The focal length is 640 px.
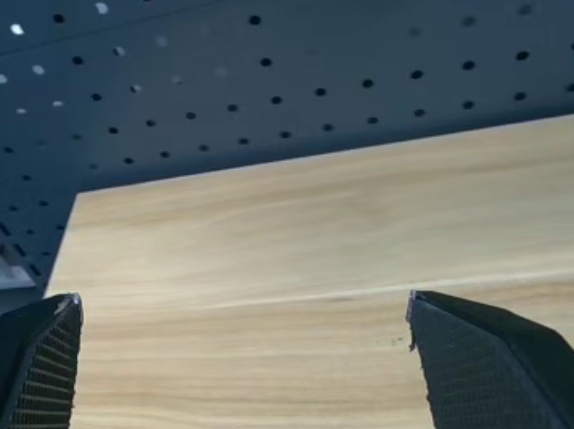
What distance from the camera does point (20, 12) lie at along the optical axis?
33.5 centimetres

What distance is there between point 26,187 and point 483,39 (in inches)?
12.17

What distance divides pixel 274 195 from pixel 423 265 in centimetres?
10.2

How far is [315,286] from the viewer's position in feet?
1.065

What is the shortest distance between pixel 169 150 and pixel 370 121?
0.415ft

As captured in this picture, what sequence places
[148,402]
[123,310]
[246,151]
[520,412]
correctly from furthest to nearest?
[246,151], [123,310], [148,402], [520,412]

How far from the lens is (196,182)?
406mm

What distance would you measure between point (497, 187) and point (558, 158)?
0.037m

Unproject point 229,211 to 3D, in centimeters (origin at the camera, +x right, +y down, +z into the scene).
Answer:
(-3.5, -0.2, 37.8)

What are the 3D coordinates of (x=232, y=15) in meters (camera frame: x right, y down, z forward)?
(-0.029, -0.105, 0.339)

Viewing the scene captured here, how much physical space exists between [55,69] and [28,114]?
0.044 meters

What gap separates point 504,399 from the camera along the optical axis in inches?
3.04

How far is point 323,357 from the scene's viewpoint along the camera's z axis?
29.3 cm

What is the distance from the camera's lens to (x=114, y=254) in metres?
0.370

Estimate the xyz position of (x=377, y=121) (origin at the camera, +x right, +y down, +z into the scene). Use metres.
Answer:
(0.052, -0.055, 0.392)

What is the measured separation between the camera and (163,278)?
34.9 cm

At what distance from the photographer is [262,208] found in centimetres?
37.4

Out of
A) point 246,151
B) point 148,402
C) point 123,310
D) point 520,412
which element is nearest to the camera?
point 520,412

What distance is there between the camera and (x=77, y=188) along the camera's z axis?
1.426ft

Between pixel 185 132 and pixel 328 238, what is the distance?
0.119 meters

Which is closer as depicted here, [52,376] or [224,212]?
[52,376]

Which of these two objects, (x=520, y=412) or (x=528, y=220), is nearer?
(x=520, y=412)

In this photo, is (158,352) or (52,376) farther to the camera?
(158,352)
